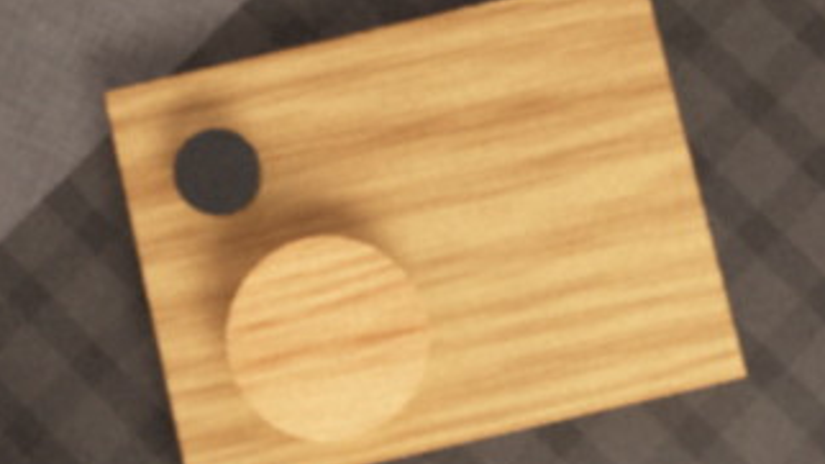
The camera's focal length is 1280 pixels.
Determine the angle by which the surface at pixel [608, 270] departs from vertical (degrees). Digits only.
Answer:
90
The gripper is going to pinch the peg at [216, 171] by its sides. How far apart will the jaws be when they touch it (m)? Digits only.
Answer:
0.02
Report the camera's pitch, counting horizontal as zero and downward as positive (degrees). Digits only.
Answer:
87
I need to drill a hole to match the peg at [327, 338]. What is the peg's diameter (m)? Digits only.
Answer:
0.04
